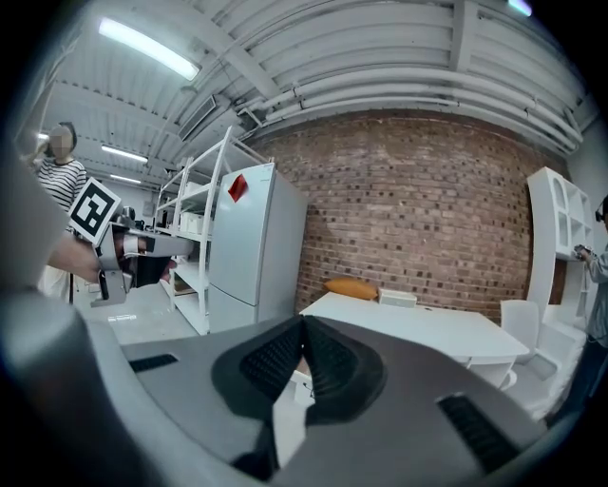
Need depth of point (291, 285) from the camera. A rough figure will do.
47 inches.
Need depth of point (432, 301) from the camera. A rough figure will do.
33 inches.
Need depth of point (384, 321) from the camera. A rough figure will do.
25 inches.
